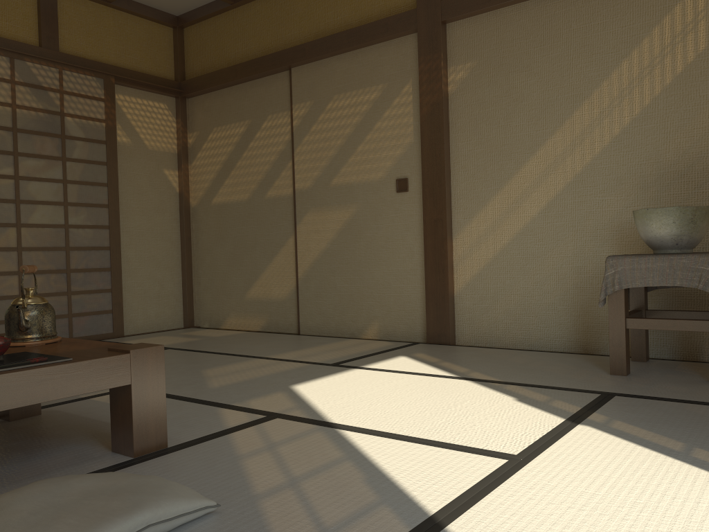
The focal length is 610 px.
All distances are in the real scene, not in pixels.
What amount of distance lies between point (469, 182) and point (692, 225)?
1556 mm

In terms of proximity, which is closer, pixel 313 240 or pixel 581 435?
pixel 581 435

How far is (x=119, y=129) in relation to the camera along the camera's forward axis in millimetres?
5459

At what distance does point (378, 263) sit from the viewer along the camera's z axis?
15.3 ft

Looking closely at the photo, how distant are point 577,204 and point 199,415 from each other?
8.39 ft

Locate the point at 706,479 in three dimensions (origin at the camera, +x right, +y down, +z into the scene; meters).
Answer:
(0.94, 0.57, 1.65)

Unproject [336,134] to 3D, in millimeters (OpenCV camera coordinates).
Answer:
(-140, -1046, 4871)

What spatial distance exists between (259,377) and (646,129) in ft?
8.48

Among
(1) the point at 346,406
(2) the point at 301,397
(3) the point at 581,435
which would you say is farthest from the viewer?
(2) the point at 301,397

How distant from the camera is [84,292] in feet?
16.6

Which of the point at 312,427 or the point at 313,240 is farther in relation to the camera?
the point at 313,240

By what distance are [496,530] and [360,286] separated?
11.3ft

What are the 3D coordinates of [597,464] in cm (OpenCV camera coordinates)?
(71, 58, 179)

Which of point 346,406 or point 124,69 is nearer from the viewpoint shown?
point 346,406

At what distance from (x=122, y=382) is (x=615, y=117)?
308 centimetres

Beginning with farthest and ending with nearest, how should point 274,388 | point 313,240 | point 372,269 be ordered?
1. point 313,240
2. point 372,269
3. point 274,388

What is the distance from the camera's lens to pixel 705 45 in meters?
3.33

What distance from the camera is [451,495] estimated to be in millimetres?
1594

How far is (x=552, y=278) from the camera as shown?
12.7 feet

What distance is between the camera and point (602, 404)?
2481 millimetres

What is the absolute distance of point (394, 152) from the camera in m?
4.55

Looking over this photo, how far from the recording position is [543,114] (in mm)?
3869

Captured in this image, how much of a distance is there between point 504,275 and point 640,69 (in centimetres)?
146
